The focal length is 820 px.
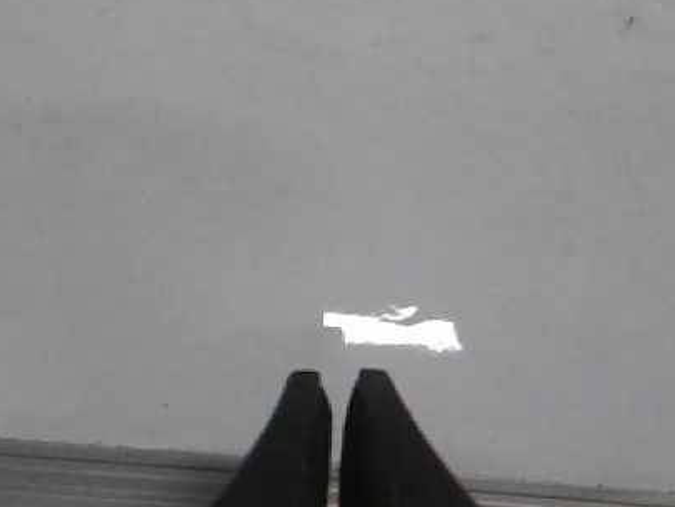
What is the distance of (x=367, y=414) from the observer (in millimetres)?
99

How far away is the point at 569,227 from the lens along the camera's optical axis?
16.8cm

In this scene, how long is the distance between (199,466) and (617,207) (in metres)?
0.097

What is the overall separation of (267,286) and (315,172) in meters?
0.025

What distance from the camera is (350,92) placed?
165 millimetres

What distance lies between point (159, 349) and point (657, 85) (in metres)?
0.115

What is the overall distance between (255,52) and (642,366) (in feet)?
0.332

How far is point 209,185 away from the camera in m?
0.163

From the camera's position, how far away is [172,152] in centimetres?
16.2

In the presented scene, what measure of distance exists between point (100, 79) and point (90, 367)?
0.185ft

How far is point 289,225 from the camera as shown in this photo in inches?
6.48

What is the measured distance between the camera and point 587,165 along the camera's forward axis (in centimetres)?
16.8

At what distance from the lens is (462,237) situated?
16.7 cm

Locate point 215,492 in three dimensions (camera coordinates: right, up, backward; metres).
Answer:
(-0.022, -0.043, -0.154)

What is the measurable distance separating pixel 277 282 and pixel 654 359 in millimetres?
78

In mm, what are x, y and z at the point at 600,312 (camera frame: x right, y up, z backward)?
(54, -12, -169)

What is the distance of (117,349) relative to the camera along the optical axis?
0.533 feet

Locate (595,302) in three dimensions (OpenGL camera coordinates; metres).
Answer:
(0.053, -0.010, -0.169)
